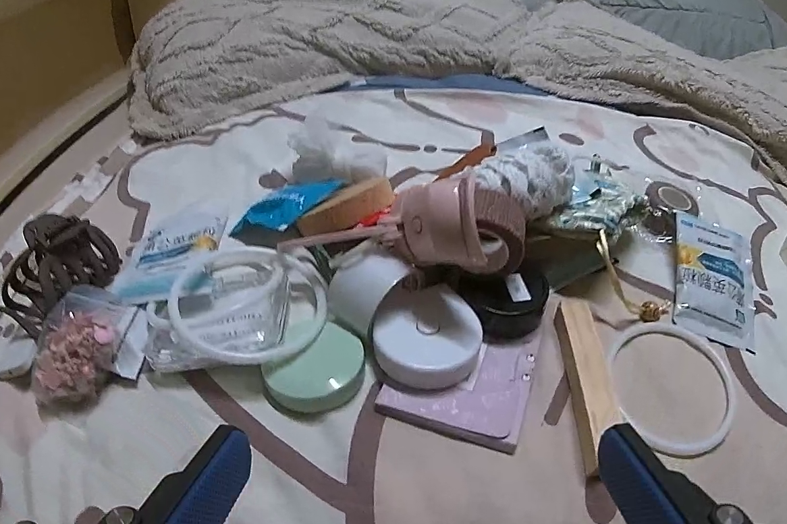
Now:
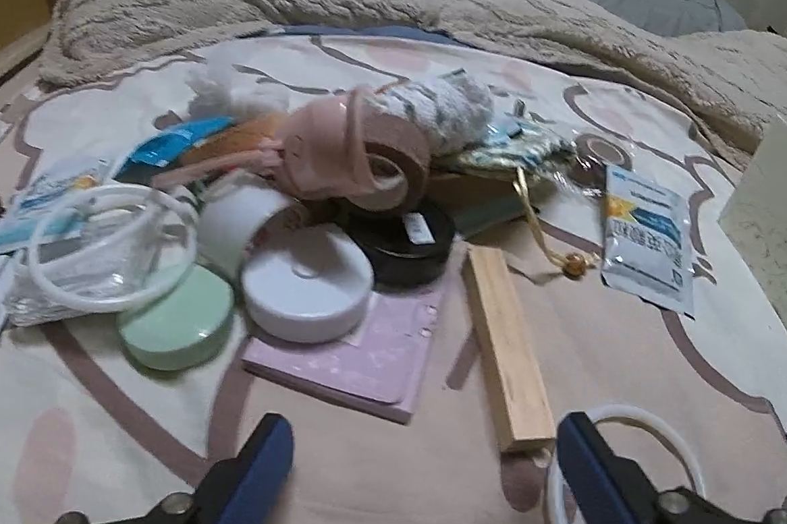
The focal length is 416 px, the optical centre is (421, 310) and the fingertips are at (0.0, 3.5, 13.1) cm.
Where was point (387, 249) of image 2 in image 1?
[493, 307]
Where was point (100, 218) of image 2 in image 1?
[224, 274]
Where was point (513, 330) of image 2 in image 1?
[598, 372]
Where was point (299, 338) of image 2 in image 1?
[424, 385]
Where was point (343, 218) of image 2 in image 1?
[453, 280]
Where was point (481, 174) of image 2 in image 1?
[568, 235]
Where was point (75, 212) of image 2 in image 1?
[204, 270]
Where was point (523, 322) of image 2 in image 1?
[606, 365]
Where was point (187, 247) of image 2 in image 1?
[316, 305]
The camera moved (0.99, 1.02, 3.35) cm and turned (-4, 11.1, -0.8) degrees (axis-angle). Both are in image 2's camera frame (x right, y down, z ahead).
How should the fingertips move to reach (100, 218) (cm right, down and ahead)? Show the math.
Same point in image 1: (224, 274)
Lens distortion: too large to triangulate
Estimated depth: about 15.1 cm
Right of the camera: about -15.4 cm
Down from the camera: about -4.4 cm
Offset = (right, down, depth) - fingertips = (-15.4, -4.4, 15.1) - (0.0, 3.5, 13.1) = (-15.4, -7.9, 2.0) cm
If I closed now, would that point be between the fingertips? no
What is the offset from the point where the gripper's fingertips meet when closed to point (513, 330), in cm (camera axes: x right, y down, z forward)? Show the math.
Same point in image 1: (598, 372)
Lens distortion: too large to triangulate
Estimated depth: about 16.2 cm
Right of the camera = (x - centre x) * depth / focal length = (513 - 421) * 16.2 / 416 = 3.6 cm
Down from the camera = (y - centre y) * depth / focal length = (330 - 310) * 16.2 / 416 = 0.8 cm
Offset = (right, down, depth) - fingertips = (3.6, 0.8, 16.2) - (0.0, 3.5, 13.1) = (3.6, -2.7, 3.1) cm
If I closed now, would that point be between the fingertips? no
